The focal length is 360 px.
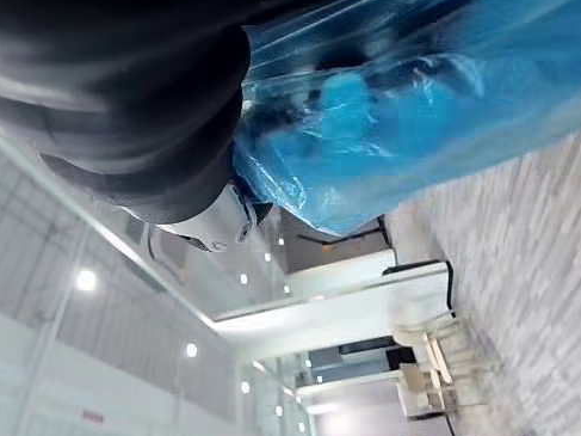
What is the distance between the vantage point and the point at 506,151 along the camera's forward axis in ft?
0.67

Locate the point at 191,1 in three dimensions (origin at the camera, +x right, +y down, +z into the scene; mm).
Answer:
(-33, -72, 117)

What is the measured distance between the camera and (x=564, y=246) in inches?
59.84

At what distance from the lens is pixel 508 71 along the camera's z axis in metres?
0.18

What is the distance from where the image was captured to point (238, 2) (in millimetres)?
124

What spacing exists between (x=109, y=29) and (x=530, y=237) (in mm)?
2024

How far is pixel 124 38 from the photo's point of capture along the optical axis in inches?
4.88

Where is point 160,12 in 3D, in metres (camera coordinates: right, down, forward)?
(-0.043, -0.068, 0.116)

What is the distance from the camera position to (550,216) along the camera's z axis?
60.62 inches

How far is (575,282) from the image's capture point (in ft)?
5.03

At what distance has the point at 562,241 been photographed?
1519 mm

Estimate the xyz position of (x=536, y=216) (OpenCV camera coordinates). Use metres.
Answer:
(1.085, -0.007, 1.643)

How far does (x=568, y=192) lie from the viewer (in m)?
1.37
